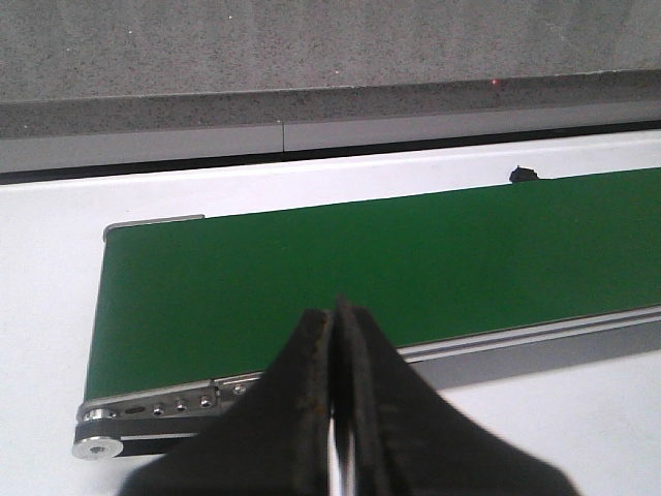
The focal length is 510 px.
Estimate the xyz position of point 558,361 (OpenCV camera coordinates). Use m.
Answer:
(0.185, 0.111, 0.416)

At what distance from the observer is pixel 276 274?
0.383m

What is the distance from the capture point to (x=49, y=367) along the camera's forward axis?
0.392 meters

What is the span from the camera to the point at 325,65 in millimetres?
567

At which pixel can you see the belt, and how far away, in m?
[363,268], 0.391 m

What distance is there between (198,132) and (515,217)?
0.336m

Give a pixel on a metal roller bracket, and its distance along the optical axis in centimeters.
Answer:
(104, 434), 28.9 centimeters

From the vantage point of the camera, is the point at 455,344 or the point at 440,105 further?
the point at 440,105

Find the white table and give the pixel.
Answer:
[53, 309]

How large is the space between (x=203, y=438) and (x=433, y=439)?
2.8 cm

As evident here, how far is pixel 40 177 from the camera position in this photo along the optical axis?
0.552m

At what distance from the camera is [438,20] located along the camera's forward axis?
66.9 cm

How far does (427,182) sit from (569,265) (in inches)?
8.24

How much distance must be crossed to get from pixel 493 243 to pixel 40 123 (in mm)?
445

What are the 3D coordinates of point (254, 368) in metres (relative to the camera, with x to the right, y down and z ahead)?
(-0.049, 0.092, 0.325)

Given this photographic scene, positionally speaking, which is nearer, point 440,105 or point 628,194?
point 628,194

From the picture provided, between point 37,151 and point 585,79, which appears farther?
point 585,79

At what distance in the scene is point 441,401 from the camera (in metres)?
0.074

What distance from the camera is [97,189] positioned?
543 mm

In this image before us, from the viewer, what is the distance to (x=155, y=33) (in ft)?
1.978
